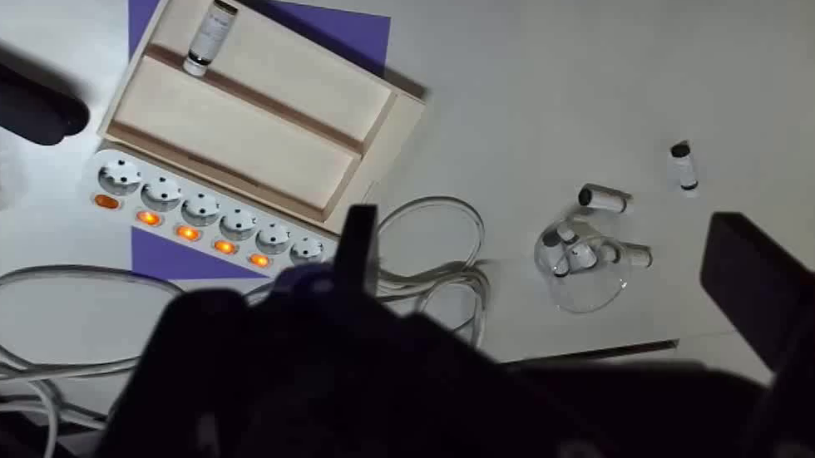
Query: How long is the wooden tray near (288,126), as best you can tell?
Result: 28.6 centimeters, roughly.
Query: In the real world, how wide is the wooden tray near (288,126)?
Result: About 18.3 centimeters, judging by the image.
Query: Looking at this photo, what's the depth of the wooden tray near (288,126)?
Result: Its depth is about 66.6 centimeters.
